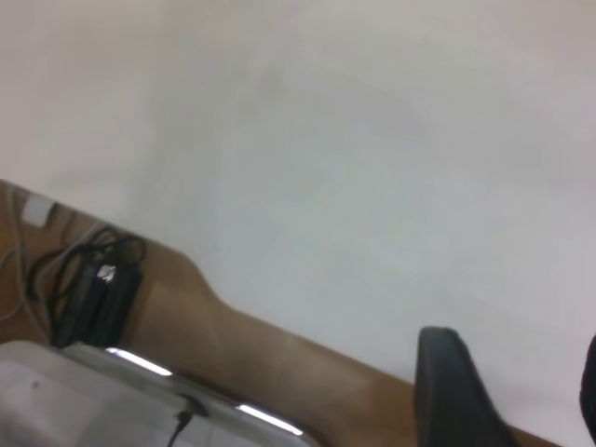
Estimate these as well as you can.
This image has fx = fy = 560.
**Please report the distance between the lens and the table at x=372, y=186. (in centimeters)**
44.9 centimeters

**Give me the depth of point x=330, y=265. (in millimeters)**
438 millimeters

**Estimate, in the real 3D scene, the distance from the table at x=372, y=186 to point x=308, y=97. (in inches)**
3.7 inches

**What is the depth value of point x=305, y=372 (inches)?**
56.2 inches

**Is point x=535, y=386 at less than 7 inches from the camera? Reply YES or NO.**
NO

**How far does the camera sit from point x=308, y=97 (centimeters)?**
47.0 centimeters

